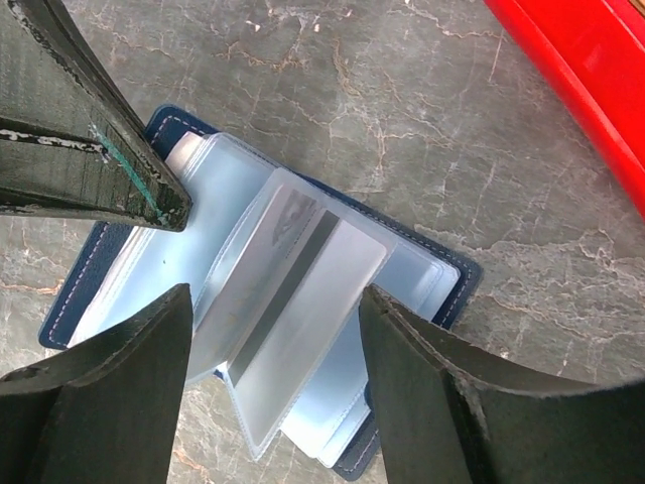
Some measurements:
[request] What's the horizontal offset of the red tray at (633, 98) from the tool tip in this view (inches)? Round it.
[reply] right 4
